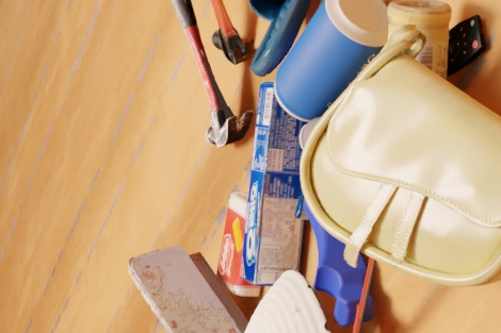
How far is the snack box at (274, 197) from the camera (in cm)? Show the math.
Endpoints: (272, 82), (255, 285)
Real size ~ 23.1 cm
Size in the image = sqrt((272 - 255)**2 + (285 - 82)**2) = 204 px
Focal length ~ 980 px
Distance from the camera = focal length * real size / size in the image = 980 * 23.1 / 204 = 111.0 cm
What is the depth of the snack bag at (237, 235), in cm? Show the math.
Endpoints: (233, 191), (249, 297)
Real size ~ 13.1 cm
Size in the image = sqrt((249 - 233)**2 + (297 - 191)**2) = 107 px
Distance from the camera = focal length * real size / size in the image = 980 * 13.1 / 107 = 120.0 cm
